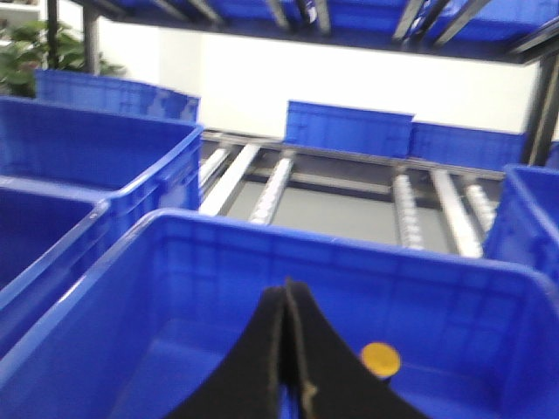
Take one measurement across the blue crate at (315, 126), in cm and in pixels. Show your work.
Actual size ≈ 38.6 cm
Edges: (287, 122), (409, 137)
Size in pixels = √((409 − 287)² + (137 − 122)²) = 123 px
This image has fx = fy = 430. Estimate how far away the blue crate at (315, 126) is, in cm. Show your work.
Depth = focal length × actual size ÷ size in pixels = 430 × 38.6 ÷ 123 = 134.9 cm
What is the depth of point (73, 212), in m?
0.490
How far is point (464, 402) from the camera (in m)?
0.467
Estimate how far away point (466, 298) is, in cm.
45.3
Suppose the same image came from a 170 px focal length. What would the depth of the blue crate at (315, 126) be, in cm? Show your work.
Depth = focal length × actual size ÷ size in pixels = 170 × 38.6 ÷ 123 = 53.3 cm
